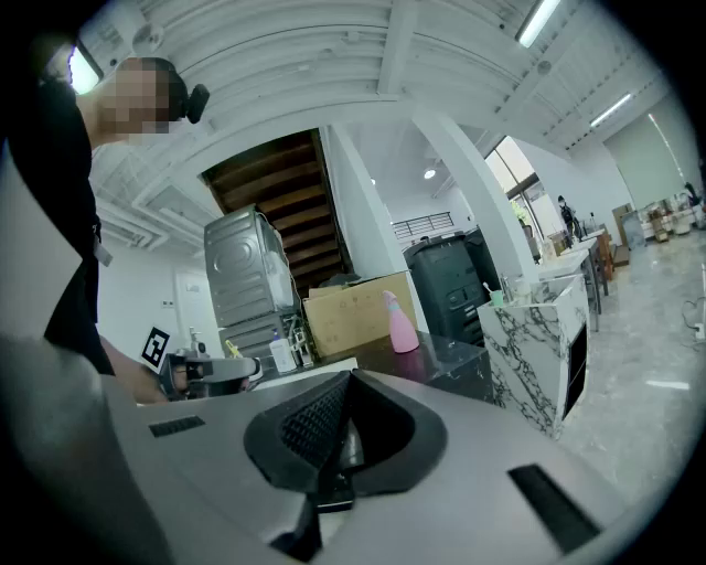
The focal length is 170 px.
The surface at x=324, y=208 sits 201 centimetres from the camera.
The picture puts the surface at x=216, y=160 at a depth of 106 centimetres.
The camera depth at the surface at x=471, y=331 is 110 centimetres.
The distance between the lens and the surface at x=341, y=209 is 219 centimetres.
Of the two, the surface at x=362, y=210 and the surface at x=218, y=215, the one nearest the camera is the surface at x=362, y=210.
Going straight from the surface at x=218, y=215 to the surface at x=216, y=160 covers 70 centimetres.
